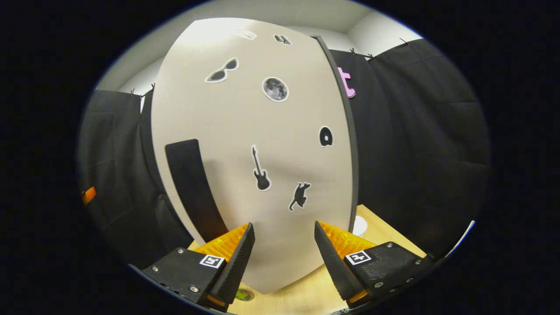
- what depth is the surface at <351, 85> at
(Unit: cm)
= 30.7
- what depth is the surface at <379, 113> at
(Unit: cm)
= 32.0
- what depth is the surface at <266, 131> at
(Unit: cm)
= 12.0
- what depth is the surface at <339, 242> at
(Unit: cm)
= 8.8
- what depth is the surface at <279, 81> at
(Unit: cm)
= 11.5
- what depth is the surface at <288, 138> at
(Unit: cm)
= 12.7
